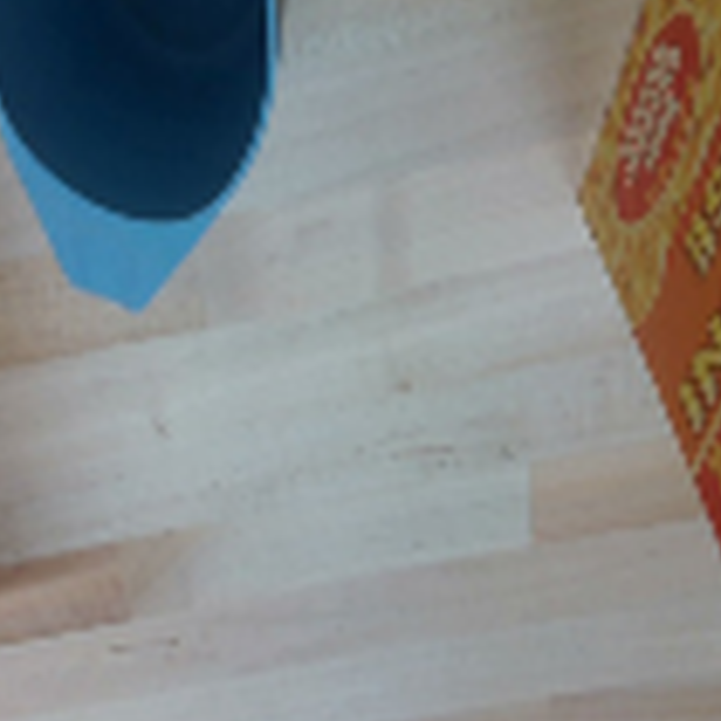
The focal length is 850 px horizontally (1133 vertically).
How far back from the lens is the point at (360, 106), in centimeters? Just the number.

32.7

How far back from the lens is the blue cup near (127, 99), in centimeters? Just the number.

28.4

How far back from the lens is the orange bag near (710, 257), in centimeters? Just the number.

24.3

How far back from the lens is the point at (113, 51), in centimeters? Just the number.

29.9

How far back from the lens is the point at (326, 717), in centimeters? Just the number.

43.8

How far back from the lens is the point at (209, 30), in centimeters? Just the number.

31.4

